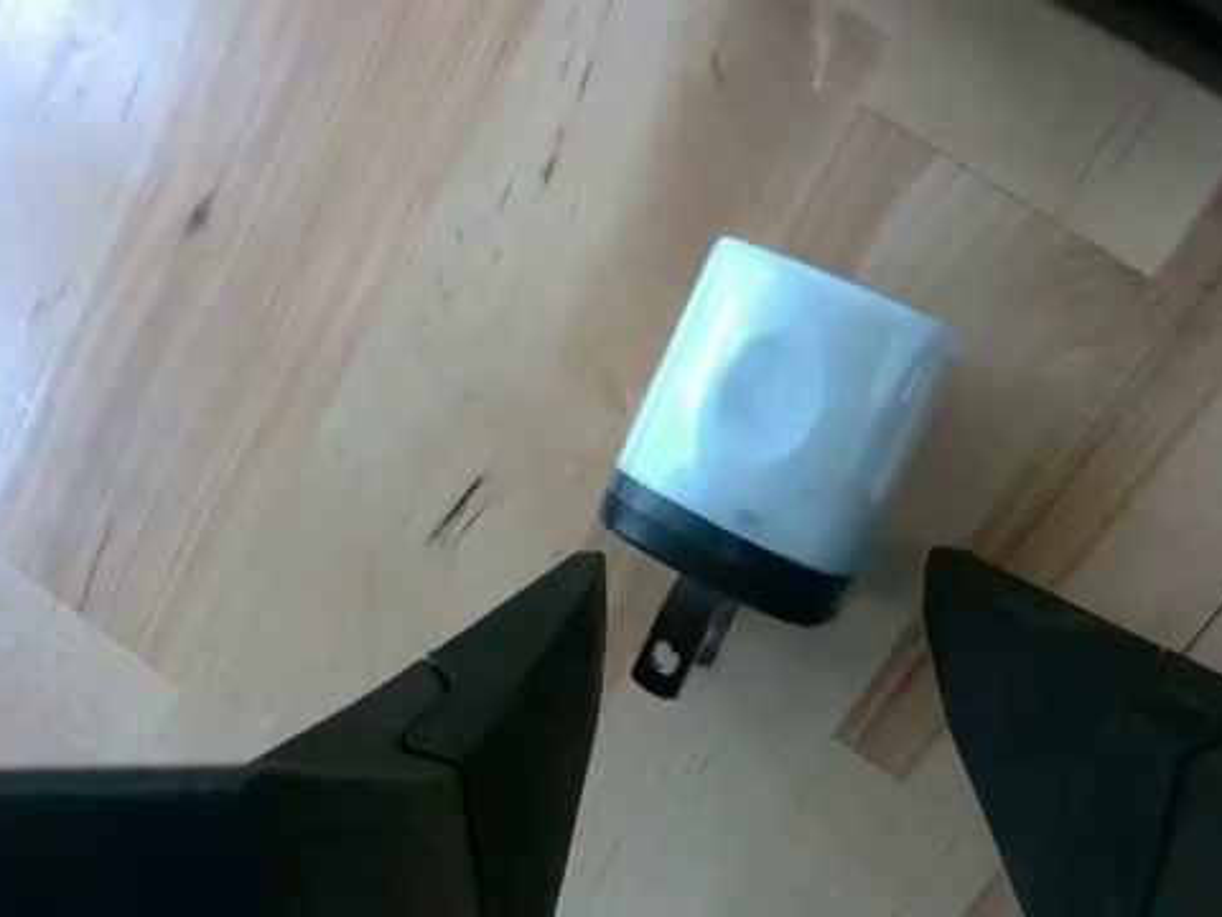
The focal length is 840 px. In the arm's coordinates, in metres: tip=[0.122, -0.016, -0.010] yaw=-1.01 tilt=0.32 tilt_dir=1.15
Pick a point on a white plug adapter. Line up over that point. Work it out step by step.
White plug adapter: pixel (770, 436)
Where the gripper would land: (784, 593)
Error right in the image ≈ 0.001 m
Error up in the image ≈ 0.022 m
Image right, in the arm's axes = (cos(yaw), sin(yaw)) = (cos(-1.01), sin(-1.01)) = (0.532, -0.847)
Image up, in the arm's axes = (-sin(yaw), cos(yaw)) = (0.847, 0.532)
Move = error right × image right + error up × image up = 0.001 × (0.532, -0.847) + 0.022 × (0.847, 0.532) = (0.019, 0.011) m
Goal = tip + move = (0.122, -0.016) + (0.019, 0.011) = (0.141, -0.005) m
Length of the move = √(0.019² + 0.011²) = 0.022 m
Already lined up (within 0.02 m)? 0.022 ≥ 0.02, so no
